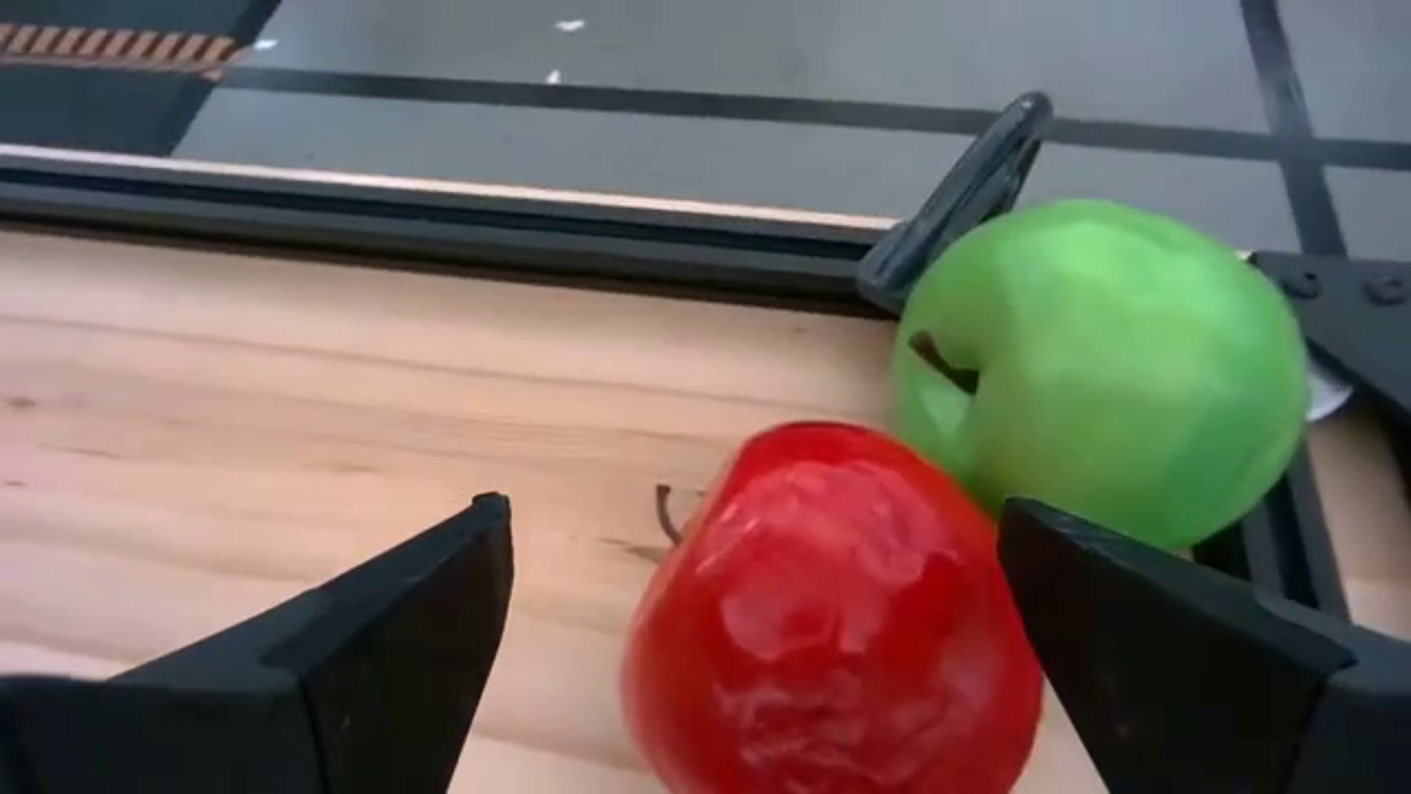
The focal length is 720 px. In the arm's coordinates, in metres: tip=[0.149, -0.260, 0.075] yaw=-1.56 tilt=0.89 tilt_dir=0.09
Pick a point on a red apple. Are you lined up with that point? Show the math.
Red apple: pixel (827, 607)
Spot straight below the gripper: (769, 527)
Offset right in the picture ≈ 0.008 m
Offset up in the picture ≈ -0.013 m
Picture right, in the arm's axes = (cos(yaw), sin(yaw)) = (cos(-1.56), sin(-1.56)) = (0.011, -1.000)
Picture up, in the arm's axes = (-sin(yaw), cos(yaw)) = (1.000, 0.011)
Move = offset right × picture right + offset up × picture up = 0.008 × (0.011, -1.000) + (-0.013) × (1.000, 0.011) = (-0.013, -0.008) m
Goal = tip + move = (0.149, -0.260) + (-0.013, -0.008) = (0.136, -0.268) m
Length of the move = √((-0.013)² + (-0.008)²) = 0.015 m
Lined up (within 0.02 m)? 0.015 < 0.02, so yes
